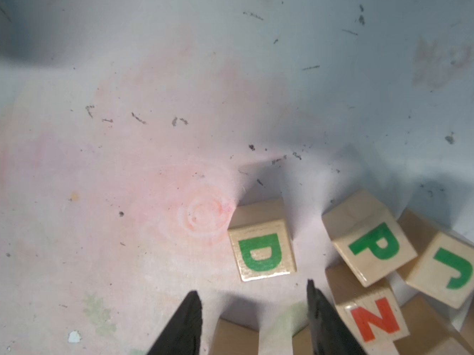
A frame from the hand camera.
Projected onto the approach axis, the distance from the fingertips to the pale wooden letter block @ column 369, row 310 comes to 1.6 centimetres.
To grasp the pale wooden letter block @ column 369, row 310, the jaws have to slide right.
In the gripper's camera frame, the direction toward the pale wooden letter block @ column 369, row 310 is down.
